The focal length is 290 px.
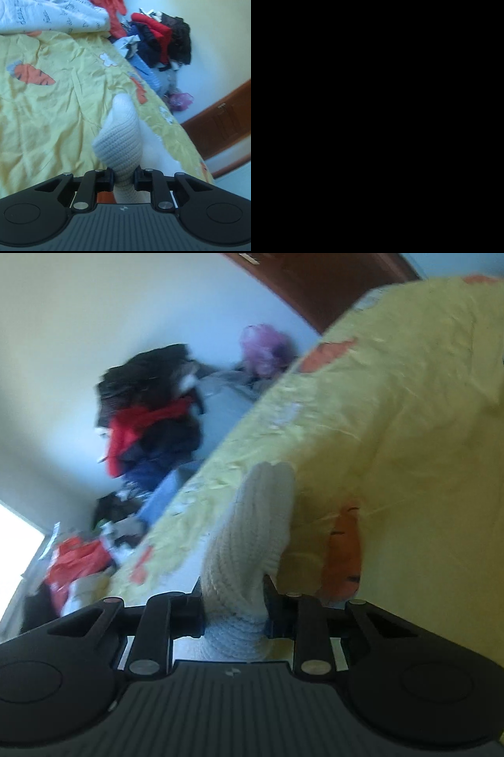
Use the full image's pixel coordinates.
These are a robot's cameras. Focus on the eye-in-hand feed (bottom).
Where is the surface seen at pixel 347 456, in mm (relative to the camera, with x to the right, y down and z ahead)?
(88, -45, 258)

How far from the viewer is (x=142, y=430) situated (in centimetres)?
154.2

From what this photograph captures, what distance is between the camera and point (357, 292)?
165.0 centimetres

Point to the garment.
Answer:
(251, 534)

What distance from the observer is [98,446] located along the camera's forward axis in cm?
235.0

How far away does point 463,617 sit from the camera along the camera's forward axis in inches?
4.38

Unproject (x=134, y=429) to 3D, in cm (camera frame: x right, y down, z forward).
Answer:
(-66.6, -43.4, 152.7)

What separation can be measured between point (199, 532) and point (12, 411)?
9.611 ft

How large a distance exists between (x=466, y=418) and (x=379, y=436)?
83mm

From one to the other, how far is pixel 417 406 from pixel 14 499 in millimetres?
3037

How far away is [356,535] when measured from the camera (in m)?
0.201

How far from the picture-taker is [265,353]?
5.583 feet

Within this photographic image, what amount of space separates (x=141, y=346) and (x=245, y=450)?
6.497ft

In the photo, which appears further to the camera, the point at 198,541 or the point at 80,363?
the point at 80,363

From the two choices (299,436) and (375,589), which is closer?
(375,589)

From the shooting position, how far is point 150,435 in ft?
5.122

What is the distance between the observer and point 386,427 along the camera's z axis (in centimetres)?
23.2

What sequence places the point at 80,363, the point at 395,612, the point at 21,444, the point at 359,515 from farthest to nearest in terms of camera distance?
the point at 21,444 > the point at 80,363 > the point at 359,515 > the point at 395,612
